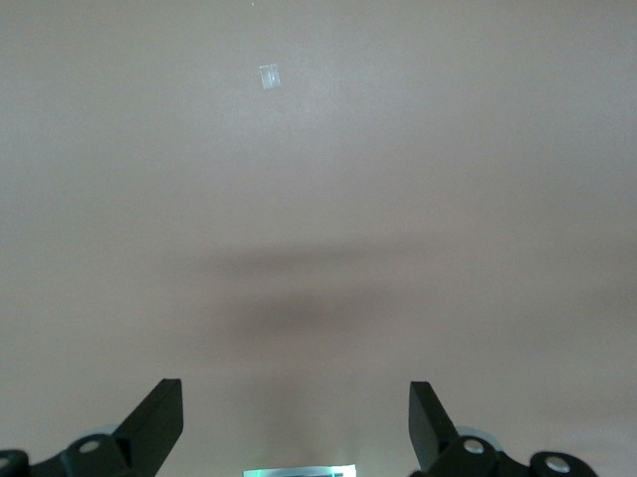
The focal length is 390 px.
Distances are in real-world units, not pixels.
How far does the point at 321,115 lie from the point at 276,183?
114 millimetres

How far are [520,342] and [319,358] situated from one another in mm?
323

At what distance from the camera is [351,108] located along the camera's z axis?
1.751 ft

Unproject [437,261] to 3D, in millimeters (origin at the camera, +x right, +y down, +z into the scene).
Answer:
(177, 29, 589)

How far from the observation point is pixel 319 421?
2.103ft

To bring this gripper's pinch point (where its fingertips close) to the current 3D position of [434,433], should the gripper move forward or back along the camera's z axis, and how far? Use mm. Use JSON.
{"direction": "back", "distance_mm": 50}

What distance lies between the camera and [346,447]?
2.144ft

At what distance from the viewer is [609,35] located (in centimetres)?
51.9

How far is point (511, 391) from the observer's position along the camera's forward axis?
0.634m

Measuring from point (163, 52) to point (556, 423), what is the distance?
843 millimetres

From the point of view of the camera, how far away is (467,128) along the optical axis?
1.787 feet

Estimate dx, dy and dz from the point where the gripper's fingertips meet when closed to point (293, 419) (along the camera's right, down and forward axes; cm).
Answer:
(-3.7, 23.3, 47.5)

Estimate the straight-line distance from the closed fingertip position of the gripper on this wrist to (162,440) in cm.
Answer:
5.5

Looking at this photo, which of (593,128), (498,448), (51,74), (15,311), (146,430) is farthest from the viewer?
(498,448)

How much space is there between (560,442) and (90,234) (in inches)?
33.12

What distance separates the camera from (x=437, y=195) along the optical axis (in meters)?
0.566

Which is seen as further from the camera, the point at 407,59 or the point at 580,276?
the point at 580,276

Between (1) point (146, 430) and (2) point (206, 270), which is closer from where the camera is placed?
(1) point (146, 430)

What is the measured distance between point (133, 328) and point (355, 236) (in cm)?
37.4

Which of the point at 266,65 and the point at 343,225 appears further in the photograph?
the point at 343,225

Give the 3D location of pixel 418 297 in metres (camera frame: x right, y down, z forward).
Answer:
(0.150, 0.085, 0.598)

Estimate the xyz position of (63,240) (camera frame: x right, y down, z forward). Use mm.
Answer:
(-383, -3, 566)

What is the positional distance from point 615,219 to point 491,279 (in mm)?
208

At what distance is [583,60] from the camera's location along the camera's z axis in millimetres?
526

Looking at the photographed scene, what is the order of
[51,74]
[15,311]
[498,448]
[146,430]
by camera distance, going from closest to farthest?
[146,430] → [51,74] → [15,311] → [498,448]

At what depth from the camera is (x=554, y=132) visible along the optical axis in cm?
54.9

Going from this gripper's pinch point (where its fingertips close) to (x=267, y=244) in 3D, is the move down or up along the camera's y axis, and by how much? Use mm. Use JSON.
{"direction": "up", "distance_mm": 59}
